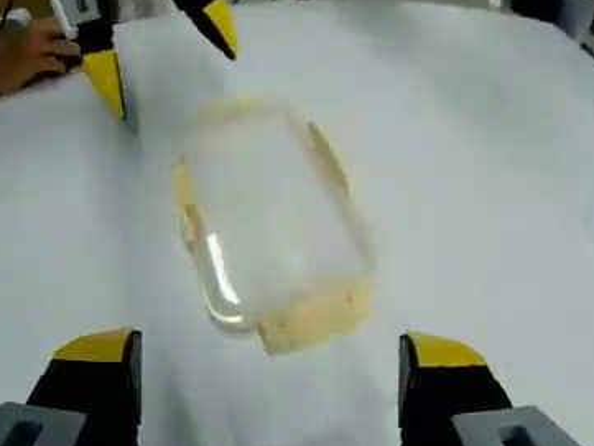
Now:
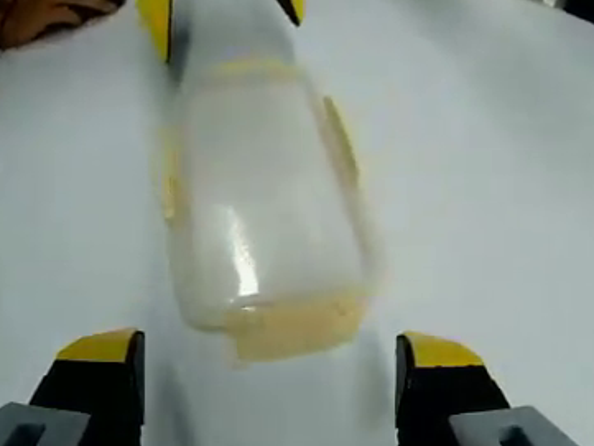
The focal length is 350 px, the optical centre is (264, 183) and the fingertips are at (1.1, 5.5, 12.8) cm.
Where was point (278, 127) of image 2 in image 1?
[268, 154]
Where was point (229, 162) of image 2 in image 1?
[229, 188]
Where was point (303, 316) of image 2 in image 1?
[318, 308]
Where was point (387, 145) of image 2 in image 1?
[366, 158]
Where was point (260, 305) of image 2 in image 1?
[280, 304]
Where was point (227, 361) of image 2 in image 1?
[256, 357]
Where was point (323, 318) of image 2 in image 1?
[336, 308]
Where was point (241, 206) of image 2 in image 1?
[246, 224]
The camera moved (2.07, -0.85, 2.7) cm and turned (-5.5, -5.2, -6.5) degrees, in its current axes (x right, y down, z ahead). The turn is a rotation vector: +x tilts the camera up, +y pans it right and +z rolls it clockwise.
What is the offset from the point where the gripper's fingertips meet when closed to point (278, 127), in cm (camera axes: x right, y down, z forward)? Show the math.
In image 1: (268, 154)
Lens distortion: small
Corrected for the turn = (268, 154) rotated by (5.5, 5.2, 6.5) degrees = (305, 122)
Disparity in x = 305 - 278 = 27 px
Pixels from centre = 305 - 264 = 41 px
Depth = (focal length * move right - pixels from centre * move ahead) / disparity = (350 * 2.07 - 41 * 2.7) / 27 = (724.5 - 110.7) / 27 = 613.8 / 27 = 22.7 cm
Right of the camera = (x - centre x) * depth / focal length = (278 - 264) * 22.7 / 350 = 0.9 cm
Down from the camera = (y - centre y) * depth / focal length = (127 - 183) * 22.7 / 350 = -3.6 cm
Offset = (right, down, depth) - fingertips = (0.9, -3.6, 22.7) - (1.1, 5.5, 12.8) = (-0.2, -9.1, 9.9) cm
Would closing now pinch that exact spot? no
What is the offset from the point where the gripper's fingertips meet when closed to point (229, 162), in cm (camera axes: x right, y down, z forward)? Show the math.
In image 1: (229, 188)
Lens distortion: small
Corrected for the turn = (229, 188) rotated by (5.5, 5.2, 6.5) degrees = (262, 152)
Disparity in x = 262 - 229 = 33 px
Pixels from centre = 262 - 264 = -2 px
Depth = (focal length * move right - pixels from centre * move ahead) / disparity = (350 * 2.07 - (-2) * 2.7) / 33 = (724.5 - (-5.4)) / 33 = 729.9 / 33 = 22.1 cm
Right of the camera = (x - centre x) * depth / focal length = (229 - 264) * 22.1 / 350 = -2.2 cm
Down from the camera = (y - centre y) * depth / focal length = (162 - 183) * 22.1 / 350 = -1.3 cm
Offset = (right, down, depth) - fingertips = (-2.2, -1.3, 22.1) - (1.1, 5.5, 12.8) = (-3.3, -6.8, 9.3) cm
Would closing now pinch that exact spot? no
